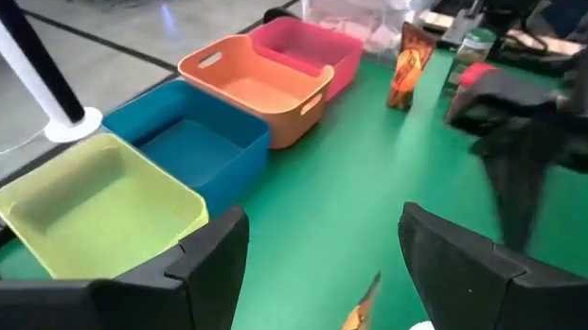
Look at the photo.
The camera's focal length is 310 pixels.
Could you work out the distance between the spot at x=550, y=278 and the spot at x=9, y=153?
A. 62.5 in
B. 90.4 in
B.
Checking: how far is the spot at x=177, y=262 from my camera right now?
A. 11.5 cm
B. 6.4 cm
B.
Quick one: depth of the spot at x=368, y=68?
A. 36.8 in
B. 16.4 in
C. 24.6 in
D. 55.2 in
C.
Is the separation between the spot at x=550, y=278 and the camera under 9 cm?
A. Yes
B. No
A.
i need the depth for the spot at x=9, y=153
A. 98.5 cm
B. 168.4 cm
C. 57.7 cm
B.
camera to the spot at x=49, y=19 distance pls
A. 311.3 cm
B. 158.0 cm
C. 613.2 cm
A.
